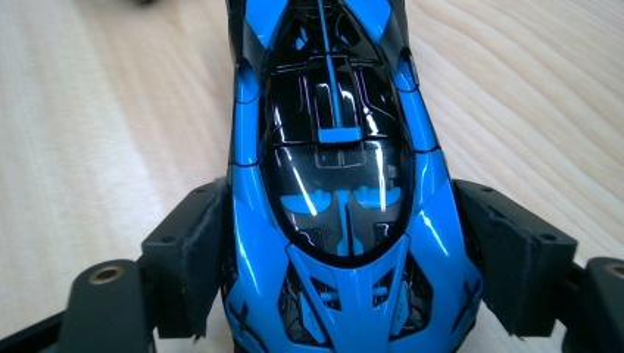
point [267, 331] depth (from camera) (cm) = 6.7
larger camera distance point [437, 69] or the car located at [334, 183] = point [437, 69]
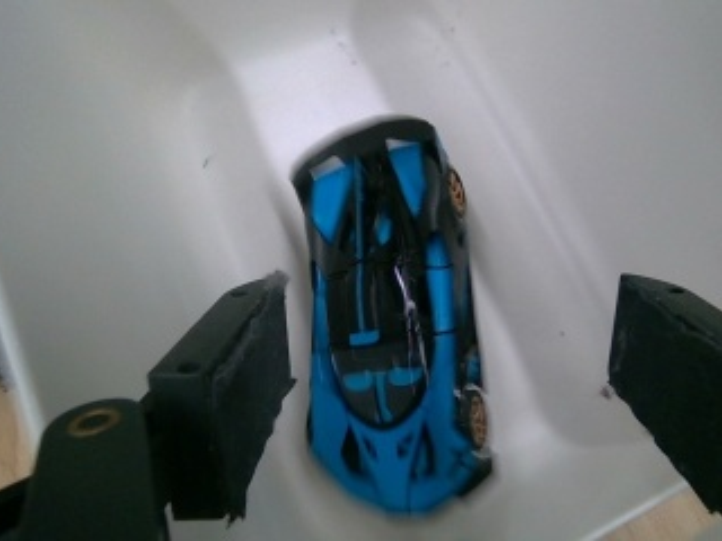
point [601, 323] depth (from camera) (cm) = 22.9
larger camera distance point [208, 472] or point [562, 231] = point [562, 231]
